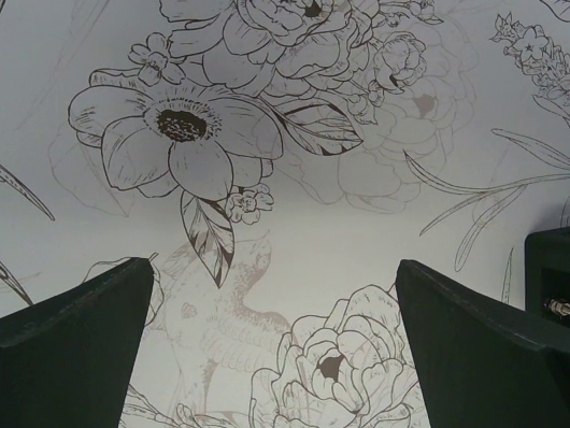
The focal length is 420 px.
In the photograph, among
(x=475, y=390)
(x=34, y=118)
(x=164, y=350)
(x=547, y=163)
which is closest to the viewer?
(x=475, y=390)

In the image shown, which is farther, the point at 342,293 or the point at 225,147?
the point at 342,293

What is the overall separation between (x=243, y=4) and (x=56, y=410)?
184 millimetres

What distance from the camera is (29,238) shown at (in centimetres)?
19.3

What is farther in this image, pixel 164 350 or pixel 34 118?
pixel 164 350

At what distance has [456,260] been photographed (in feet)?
0.81

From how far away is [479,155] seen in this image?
0.24m

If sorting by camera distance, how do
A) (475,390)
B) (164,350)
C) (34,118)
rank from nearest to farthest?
1. (475,390)
2. (34,118)
3. (164,350)

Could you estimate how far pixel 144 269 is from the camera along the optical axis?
0.14m

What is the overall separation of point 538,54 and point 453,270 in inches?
5.21

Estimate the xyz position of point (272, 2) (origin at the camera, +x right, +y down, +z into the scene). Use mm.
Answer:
(-6, -102, 203)

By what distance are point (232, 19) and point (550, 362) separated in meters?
0.19

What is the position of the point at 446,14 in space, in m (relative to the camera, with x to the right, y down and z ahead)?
(0.086, -0.106, 0.225)

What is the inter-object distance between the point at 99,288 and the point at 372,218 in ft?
0.51

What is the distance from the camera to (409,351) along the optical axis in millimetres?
248

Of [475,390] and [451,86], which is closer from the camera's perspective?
[475,390]

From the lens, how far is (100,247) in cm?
20.1

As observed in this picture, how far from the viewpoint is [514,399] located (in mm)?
77

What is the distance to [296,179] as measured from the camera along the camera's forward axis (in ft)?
0.72

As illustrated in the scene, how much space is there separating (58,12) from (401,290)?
18.6 centimetres

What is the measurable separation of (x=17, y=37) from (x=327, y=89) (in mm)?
143

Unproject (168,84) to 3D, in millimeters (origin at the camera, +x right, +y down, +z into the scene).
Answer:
(-55, -61, 198)

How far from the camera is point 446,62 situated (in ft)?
0.75
